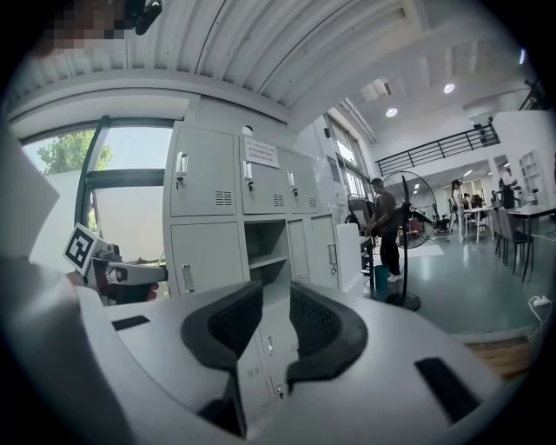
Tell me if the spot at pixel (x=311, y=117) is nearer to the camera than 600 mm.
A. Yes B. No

B.

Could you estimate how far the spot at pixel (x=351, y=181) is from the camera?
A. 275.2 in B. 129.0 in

B.

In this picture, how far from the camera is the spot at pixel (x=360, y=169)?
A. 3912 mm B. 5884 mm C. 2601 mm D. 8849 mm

A.

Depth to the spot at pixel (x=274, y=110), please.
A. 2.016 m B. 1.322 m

B.

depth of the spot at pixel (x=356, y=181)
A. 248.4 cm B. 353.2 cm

B.

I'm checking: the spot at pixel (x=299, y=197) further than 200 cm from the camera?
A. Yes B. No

B.

